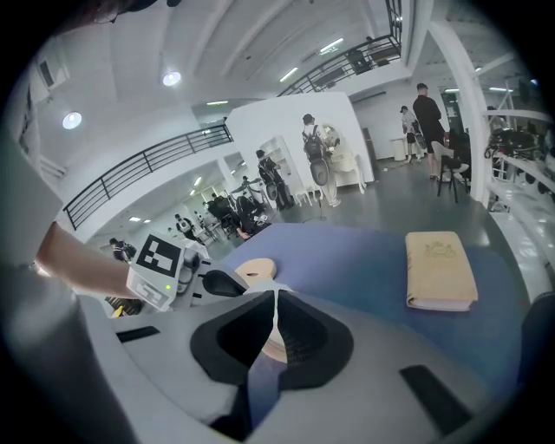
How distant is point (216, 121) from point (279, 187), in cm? Close to 488.2cm.
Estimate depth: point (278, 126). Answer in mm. That's 2946mm.
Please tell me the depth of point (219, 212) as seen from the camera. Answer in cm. 317.3cm.
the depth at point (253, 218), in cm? That's 213.1cm.
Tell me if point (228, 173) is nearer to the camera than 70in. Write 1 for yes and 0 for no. 0
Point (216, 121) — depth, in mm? About 4798mm from the camera.
